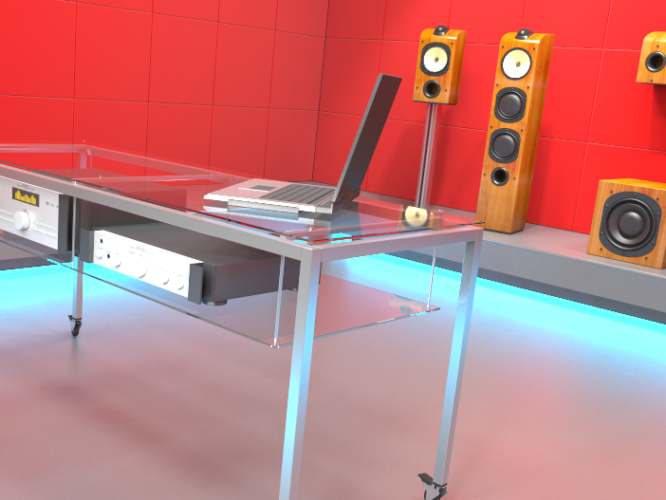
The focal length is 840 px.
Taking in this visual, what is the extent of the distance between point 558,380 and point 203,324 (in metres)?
1.32

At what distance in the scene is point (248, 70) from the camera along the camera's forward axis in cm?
545

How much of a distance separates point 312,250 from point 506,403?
1513 mm

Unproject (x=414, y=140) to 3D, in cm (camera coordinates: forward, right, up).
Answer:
(552, 52, 70)

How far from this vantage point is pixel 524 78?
14.4 ft

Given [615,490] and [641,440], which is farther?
[641,440]

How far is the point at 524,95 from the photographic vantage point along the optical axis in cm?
441

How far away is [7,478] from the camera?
6.18 feet

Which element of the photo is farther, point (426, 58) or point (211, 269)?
point (426, 58)

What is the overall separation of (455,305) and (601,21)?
188 centimetres

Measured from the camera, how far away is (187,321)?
3.25 m

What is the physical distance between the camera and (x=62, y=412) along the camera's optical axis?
228 cm

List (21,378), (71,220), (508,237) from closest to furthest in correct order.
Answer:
(71,220) → (21,378) → (508,237)

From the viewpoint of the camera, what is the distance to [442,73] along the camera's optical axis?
15.5 feet

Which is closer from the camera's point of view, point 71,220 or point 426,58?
point 71,220

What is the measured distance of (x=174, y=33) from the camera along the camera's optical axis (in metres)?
4.95

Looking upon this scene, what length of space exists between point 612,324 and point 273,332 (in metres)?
2.68

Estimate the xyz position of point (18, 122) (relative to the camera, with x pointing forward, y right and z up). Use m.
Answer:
(4.31, -1.63, 0.66)

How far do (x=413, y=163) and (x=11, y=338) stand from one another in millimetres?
3269

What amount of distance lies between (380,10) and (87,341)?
350 cm

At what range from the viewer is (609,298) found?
3.94 metres

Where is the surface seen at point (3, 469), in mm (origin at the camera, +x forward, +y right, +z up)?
(1926, -779, -518)

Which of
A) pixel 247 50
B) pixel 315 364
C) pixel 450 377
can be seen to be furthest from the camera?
pixel 247 50
